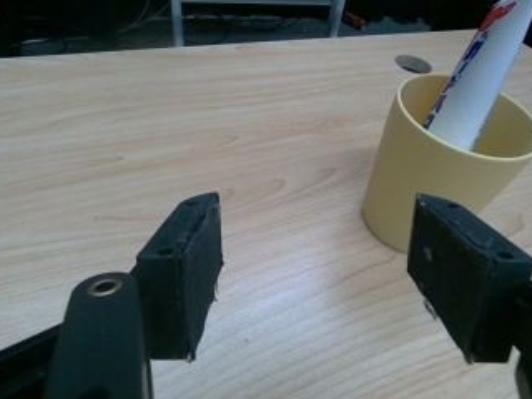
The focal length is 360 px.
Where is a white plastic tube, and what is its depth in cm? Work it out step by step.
Location: (458, 115)
Opposite edges: (462, 56), (504, 77)
Span in pixels = √((504 - 462)² + (77 - 56)²) = 47 px
True span ≈ 2.7 cm
Distance = focal length × true span / span in pixels = 360 × 2.7 / 47 = 20.7 cm
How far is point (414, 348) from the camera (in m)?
0.217
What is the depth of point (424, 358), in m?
0.214
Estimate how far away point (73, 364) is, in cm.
4.9
